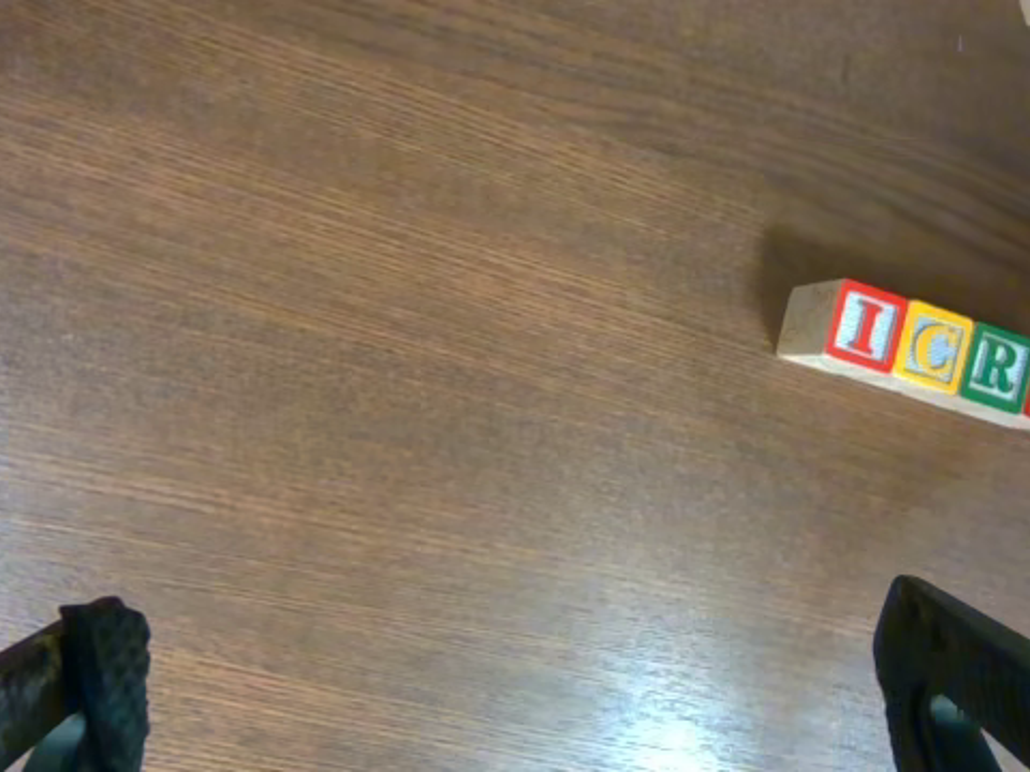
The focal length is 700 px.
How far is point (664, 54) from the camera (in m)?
0.269
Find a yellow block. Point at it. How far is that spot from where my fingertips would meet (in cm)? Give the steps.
Where the fingertips would meet: at (484, 633), depth ≈ 9.5 cm
Yellow block: at (934, 339), depth ≈ 26.2 cm
Ahead = object depth - fingertip depth = 26.2 - 9.5 = 16.7 cm
Right of the fingertips ≈ 16.9 cm
Down from the fingertips ≈ -5.2 cm
Distance = √(ahead² + right² + down²) = √(16.7² + 16.9² + (-5.2)²) = 24.3 cm
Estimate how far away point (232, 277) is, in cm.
24.2
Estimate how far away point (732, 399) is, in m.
0.280
